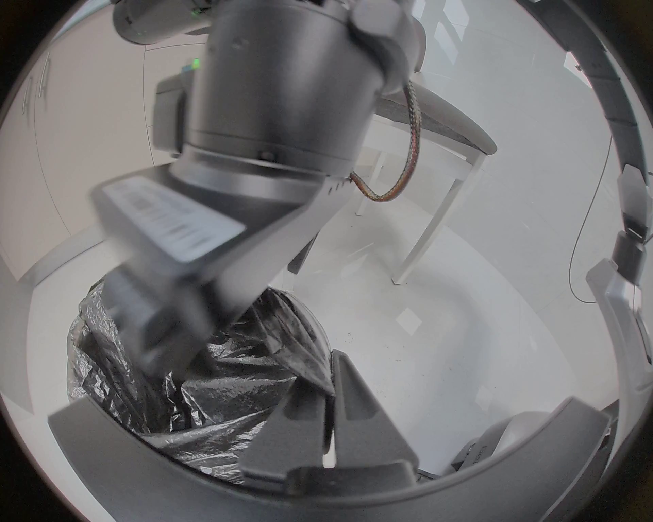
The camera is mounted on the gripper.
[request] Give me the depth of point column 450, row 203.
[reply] About 32.6 centimetres
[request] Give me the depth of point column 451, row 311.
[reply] About 51.3 centimetres
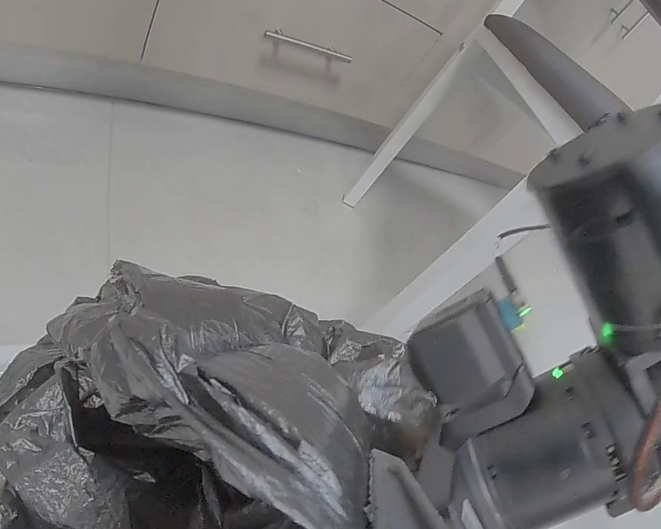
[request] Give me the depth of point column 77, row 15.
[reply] About 41.9 centimetres
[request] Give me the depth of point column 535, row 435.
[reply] About 11.2 centimetres
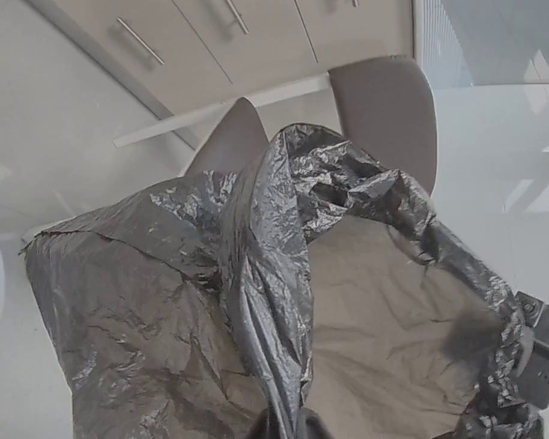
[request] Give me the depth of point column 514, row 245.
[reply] About 104.4 centimetres
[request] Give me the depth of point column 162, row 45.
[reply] About 63.9 centimetres
